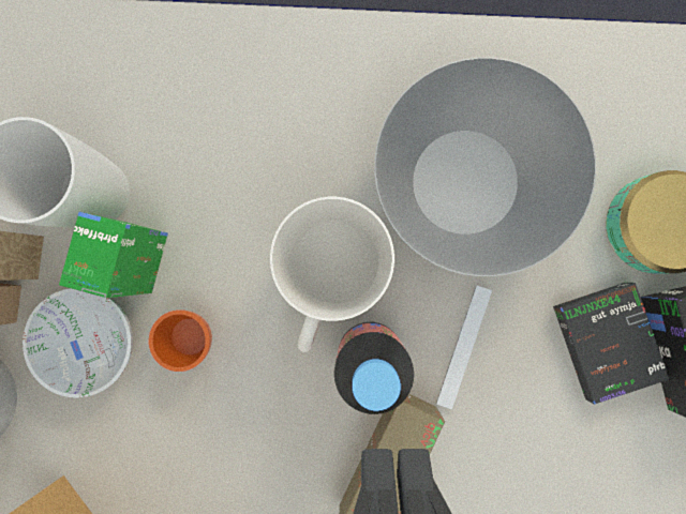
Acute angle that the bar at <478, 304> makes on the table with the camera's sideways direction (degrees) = 71
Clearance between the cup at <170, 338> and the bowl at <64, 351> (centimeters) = 1.8
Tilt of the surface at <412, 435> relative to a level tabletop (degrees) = 0
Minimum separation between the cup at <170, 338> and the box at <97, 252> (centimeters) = 2.6
